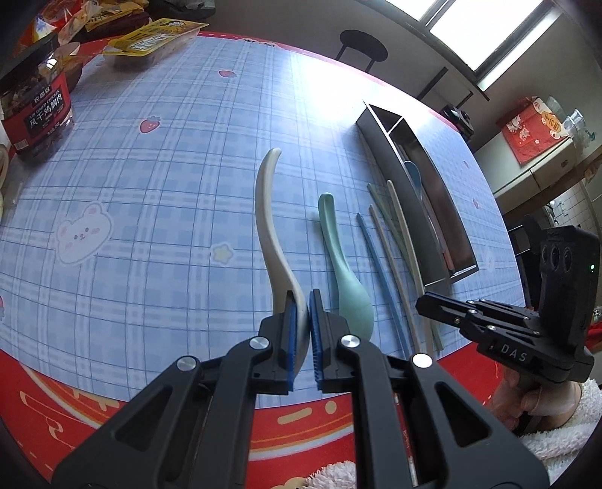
**What depth would a depth sensor at the camera report for the point at (453,96)? Report lengths in millimeters. Digits only.**
1140

**Compared to the white spoon seen at (269,222), how much farther from the lens is the blue plaid tablecloth seen at (158,211)? Report lengths in millimeters. Digits only.**
44

**What's the distance to the point at (338,76) from the camera position? Report lengths in millimeters. Digits only.**
395

**camera distance: the point at (236,84) less than the point at (255,56)? Write 1 for yes and 0 for no.**
1

**What is the depth separation between the point at (404,401) and the point at (170,257), the farther of the two? Report lengths in millimeters. Digits only.**
102

**What distance separates the point at (137,120) from the camera? Report lengths in millimeters. Digits only.**
190

